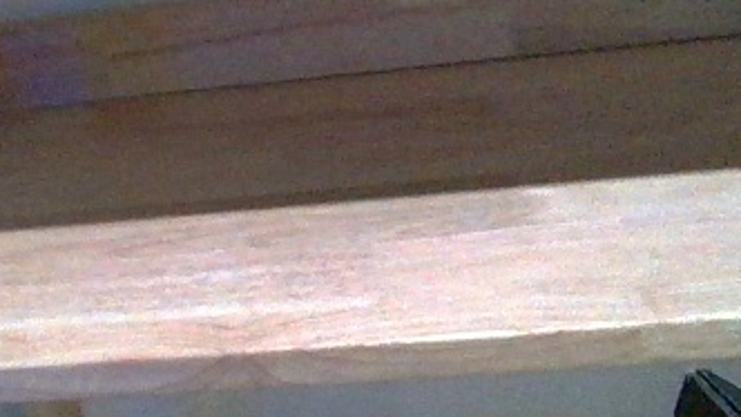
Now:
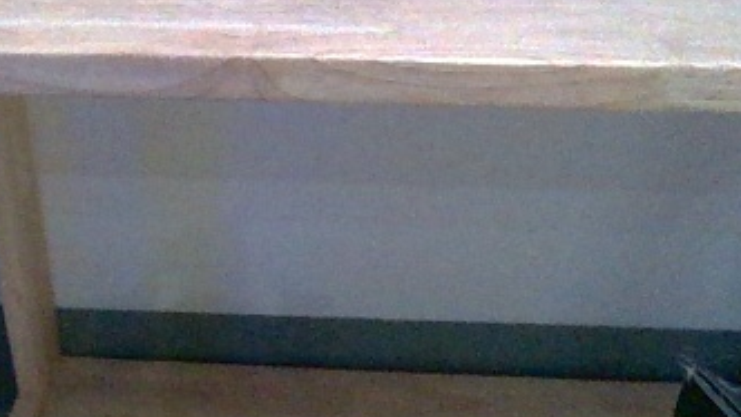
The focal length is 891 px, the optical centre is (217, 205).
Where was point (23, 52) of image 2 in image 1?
[30, 365]
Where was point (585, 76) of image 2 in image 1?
[567, 341]
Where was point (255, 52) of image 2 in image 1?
[247, 346]
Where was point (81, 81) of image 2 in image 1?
[87, 386]
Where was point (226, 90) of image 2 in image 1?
[224, 383]
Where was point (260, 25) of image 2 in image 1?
[251, 307]
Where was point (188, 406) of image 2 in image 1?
out of view
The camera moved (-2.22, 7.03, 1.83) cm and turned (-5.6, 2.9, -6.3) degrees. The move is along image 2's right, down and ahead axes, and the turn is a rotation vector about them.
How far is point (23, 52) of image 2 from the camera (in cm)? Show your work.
In image 1: (30, 365)
Lens distortion: small
With the camera's turn undone = (30, 365) rotated by (5.6, -2.9, 6.3) degrees = (-27, 254)
Disparity in y = 254 - 52 = 202 px
Pixels from centre = 254 - 205 = 49 px
Depth = (focal length · move down - pixels from centre · move ahead) / disparity = (891 · 7.03 - 49 · 1.83) / 202 = (6263.73 - 89.67) / 202 = 6174.06 / 202 = 30.6 cm
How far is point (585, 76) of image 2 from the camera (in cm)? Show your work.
In image 1: (567, 341)
Lens distortion: small
With the camera's turn undone = (567, 341) rotated by (5.6, -2.9, 6.3) degrees = (500, 285)
Disparity in y = 285 - 76 = 209 px
Pixels from centre = 285 - 205 = 80 px
Depth = (focal length · move down - pixels from centre · move ahead) / disparity = (891 · 7.03 - 80 · 1.83) / 209 = (6263.73 - 146.4) / 209 = 6117.33 / 209 = 29.3 cm
